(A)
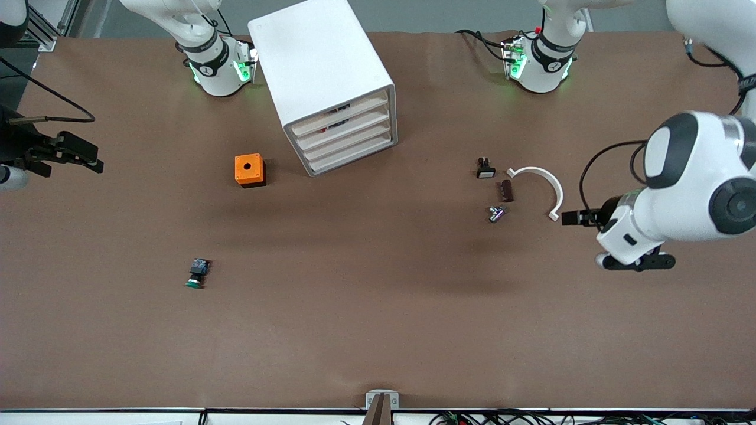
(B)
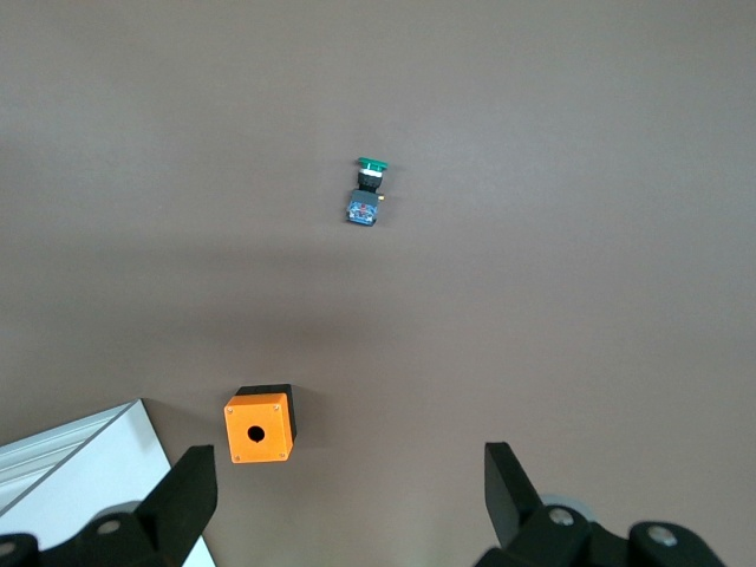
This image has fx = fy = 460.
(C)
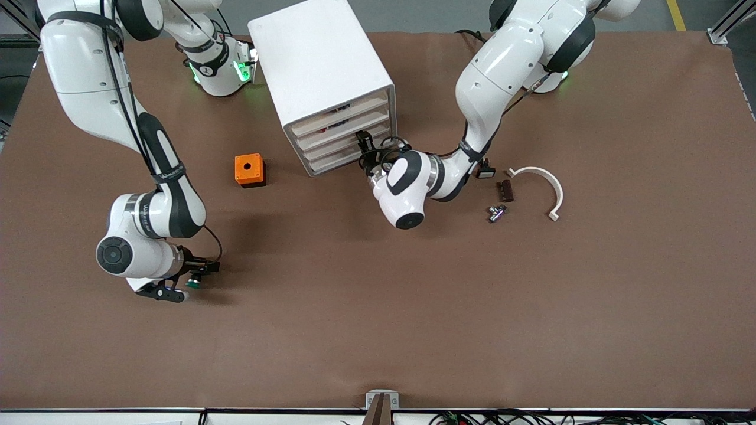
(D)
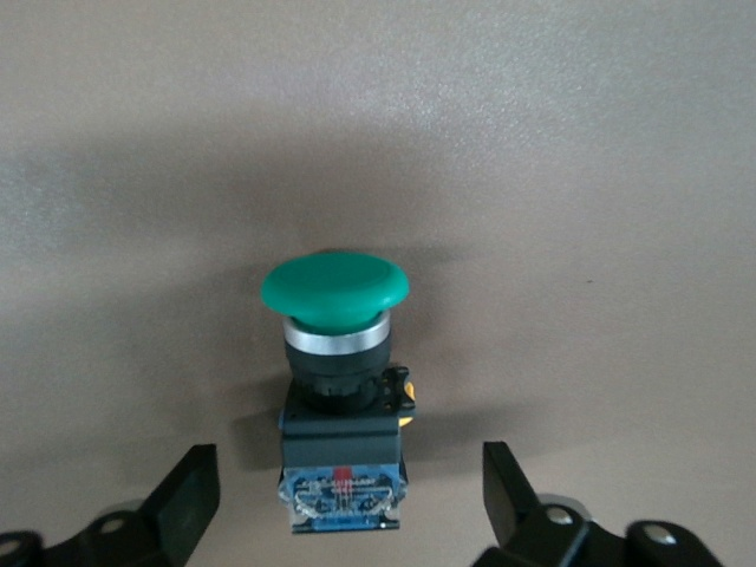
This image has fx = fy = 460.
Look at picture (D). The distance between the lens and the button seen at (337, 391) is 0.123m.
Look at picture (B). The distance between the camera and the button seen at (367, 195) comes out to 0.549m.
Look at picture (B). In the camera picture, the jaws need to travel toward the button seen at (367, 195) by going up.
